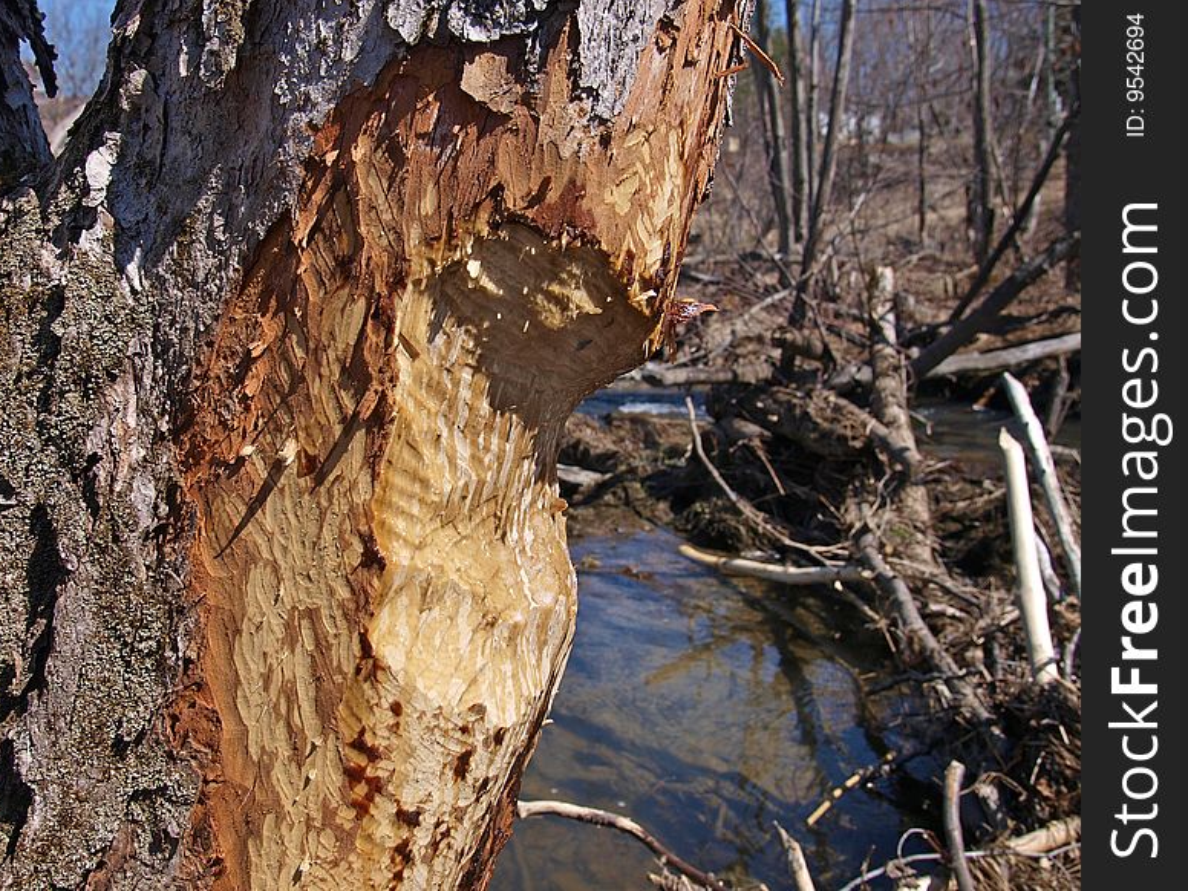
So how far away from us is the driftwood located at x=1026, y=564 in this picture? No need to be exact. -> 4.0 m
Planning a pinch grasp: is the driftwood located at x=1026, y=564 narrower than the 0.04 m finger gap? (yes/no) -> no
